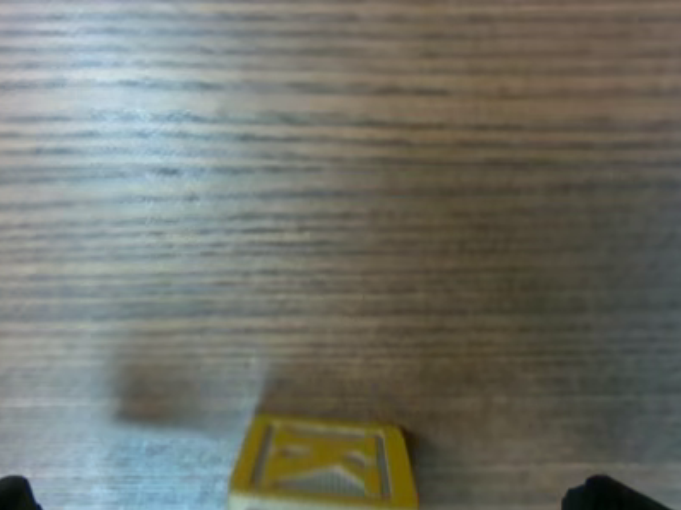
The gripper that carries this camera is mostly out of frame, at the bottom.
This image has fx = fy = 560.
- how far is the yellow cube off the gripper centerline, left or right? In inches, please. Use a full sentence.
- For the fingers to line up with the yellow cube, the hand should shift 0.1 inches right.
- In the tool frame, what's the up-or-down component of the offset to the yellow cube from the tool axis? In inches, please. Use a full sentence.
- The vertical component of the yellow cube's offset from the gripper axis, in the wrist image, is 0.3 inches up.
